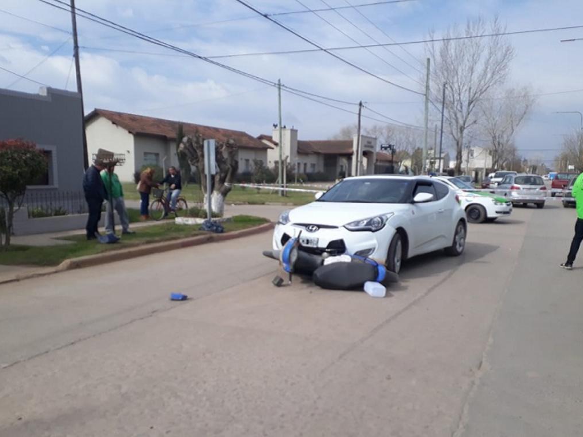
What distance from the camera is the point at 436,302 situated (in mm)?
6792

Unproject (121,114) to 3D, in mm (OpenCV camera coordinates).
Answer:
(-13410, -8233, 40947)

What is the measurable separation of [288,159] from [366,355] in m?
42.5

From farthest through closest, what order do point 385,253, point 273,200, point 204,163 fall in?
point 273,200, point 204,163, point 385,253

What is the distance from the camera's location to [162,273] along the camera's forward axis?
8567 millimetres

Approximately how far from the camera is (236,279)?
8.14m

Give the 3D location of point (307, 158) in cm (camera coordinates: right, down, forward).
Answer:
(179, -693, 5957)

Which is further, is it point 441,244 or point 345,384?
point 441,244

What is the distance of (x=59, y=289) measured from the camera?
24.4ft

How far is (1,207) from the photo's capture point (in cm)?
1205

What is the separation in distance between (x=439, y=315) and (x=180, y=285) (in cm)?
375

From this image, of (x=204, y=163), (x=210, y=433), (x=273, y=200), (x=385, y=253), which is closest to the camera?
(x=210, y=433)

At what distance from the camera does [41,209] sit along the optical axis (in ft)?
44.3

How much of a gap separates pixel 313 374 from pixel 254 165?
41926 millimetres

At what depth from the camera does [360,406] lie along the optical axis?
3.84m

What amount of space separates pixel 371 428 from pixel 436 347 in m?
1.80

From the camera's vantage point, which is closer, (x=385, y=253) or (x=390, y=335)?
(x=390, y=335)

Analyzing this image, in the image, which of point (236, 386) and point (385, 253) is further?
point (385, 253)

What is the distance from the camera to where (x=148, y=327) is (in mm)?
5712

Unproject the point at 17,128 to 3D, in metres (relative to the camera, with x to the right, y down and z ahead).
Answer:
(-7.95, -2.62, 15.03)

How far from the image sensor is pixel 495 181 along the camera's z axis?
38431 mm

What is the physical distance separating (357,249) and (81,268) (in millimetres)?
4780

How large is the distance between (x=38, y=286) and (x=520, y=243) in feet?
34.8
